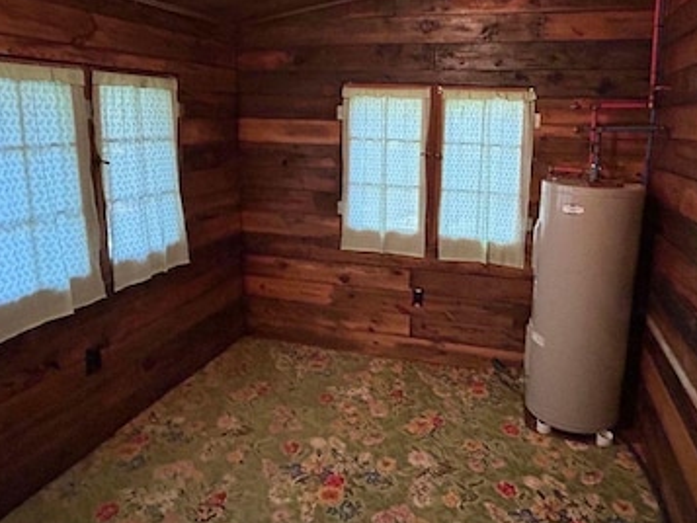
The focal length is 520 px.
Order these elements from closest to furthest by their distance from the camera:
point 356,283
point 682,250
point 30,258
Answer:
point 682,250
point 30,258
point 356,283

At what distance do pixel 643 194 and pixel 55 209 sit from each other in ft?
8.36

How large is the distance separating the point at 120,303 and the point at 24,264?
58 cm

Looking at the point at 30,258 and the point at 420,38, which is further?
the point at 420,38

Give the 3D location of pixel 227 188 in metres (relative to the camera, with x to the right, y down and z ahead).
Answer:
(-0.76, -0.50, 3.48)

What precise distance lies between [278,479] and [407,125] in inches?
77.2

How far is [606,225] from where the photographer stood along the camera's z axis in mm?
2211

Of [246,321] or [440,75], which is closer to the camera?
[440,75]

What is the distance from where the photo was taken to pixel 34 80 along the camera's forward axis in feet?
7.13

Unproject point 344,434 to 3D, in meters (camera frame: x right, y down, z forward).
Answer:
(0.01, 0.84, 2.74)

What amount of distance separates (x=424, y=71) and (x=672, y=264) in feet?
5.61

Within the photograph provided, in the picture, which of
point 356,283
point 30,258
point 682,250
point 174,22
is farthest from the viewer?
point 356,283

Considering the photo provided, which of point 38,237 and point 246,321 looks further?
point 246,321

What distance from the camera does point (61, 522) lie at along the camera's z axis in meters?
2.31

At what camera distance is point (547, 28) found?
104 inches

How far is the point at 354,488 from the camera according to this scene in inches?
93.4

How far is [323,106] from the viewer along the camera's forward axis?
10.6 ft

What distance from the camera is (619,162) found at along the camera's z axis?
2.67 meters

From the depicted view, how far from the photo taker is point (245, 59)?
3.35m

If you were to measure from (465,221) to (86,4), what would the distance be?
219 cm

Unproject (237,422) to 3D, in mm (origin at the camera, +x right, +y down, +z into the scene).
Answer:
(-540, 803, 2888)

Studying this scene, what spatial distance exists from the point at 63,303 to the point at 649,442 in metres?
2.66

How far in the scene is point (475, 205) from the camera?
303cm
